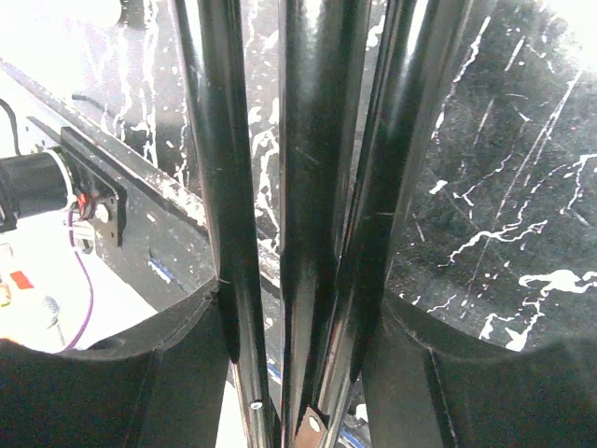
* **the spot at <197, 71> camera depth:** 6.9 centimeters
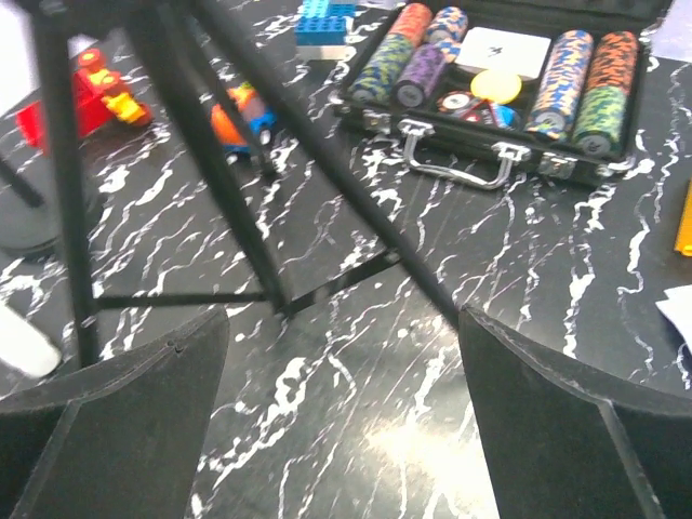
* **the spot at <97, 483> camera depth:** 7.2 centimeters
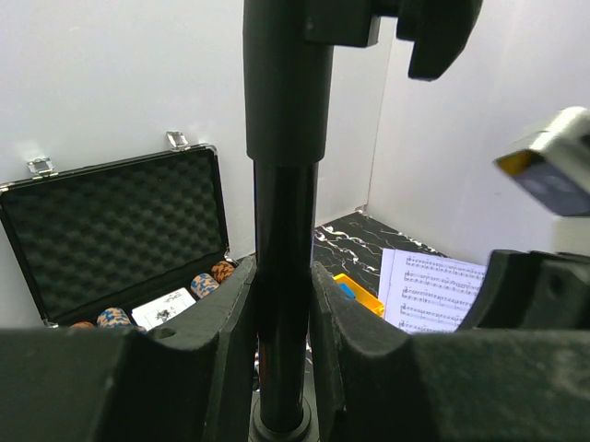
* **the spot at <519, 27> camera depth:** 56.4 centimeters
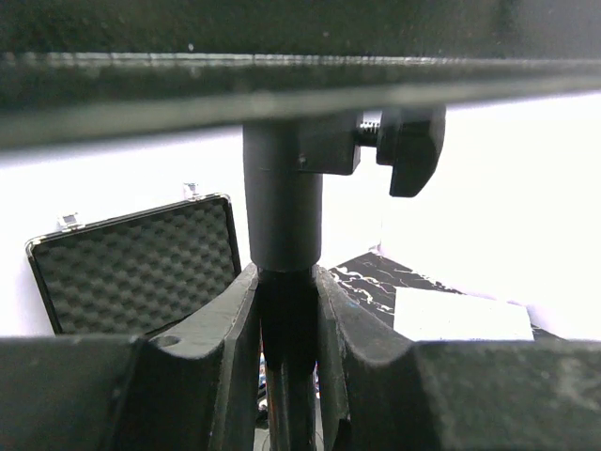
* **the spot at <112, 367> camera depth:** 3.2 centimeters
